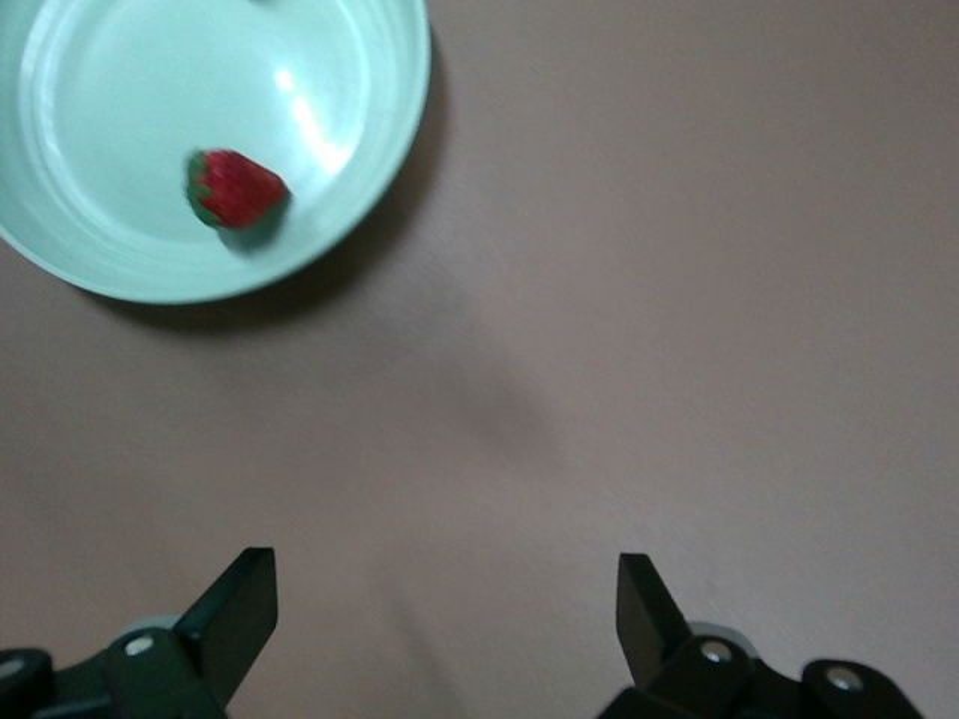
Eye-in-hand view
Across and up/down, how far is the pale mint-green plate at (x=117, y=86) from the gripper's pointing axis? Left: 15.0 cm, then up: 17.6 cm.
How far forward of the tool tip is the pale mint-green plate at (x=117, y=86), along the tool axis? 10.3 cm.
